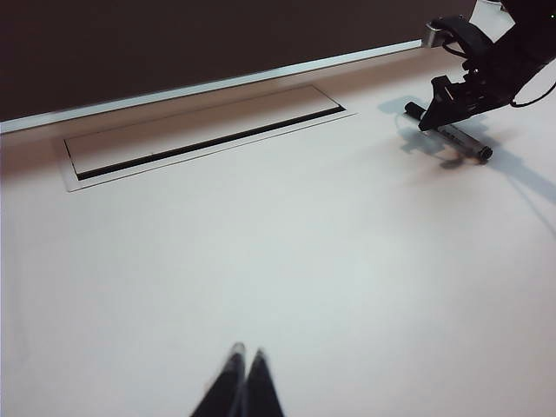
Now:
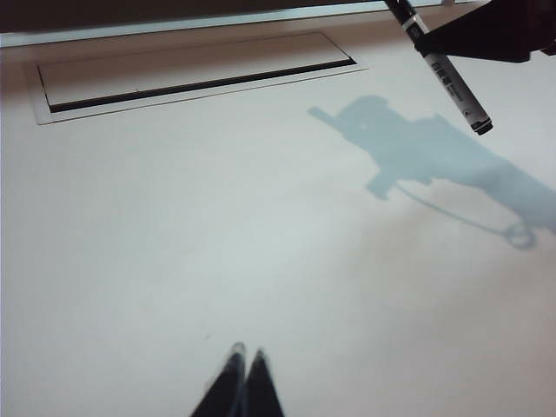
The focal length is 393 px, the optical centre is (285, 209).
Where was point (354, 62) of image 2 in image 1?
[343, 108]
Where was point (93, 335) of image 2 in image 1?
[129, 373]
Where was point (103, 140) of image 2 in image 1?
[127, 199]
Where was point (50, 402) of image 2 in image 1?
out of view
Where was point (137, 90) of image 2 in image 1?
[153, 153]
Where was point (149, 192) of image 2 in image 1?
[170, 242]
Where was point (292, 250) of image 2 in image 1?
[301, 283]
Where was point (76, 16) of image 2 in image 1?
[96, 94]
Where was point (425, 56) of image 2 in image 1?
moved
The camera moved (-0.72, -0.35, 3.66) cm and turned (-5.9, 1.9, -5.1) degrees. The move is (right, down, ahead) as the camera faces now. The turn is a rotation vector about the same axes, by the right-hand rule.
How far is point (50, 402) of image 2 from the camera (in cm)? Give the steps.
In image 1: out of view, so can't triangulate
Depth ≈ 22.1 cm
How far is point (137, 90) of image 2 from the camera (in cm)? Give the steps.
In image 1: (153, 153)
Lens distortion: small
Corrected for the turn = (153, 153) rotated by (5.9, -1.9, 5.1) degrees = (143, 97)
Parallax in y = 97 − 90 = 7 px, too small to triangulate
Depth ≈ 42.9 cm
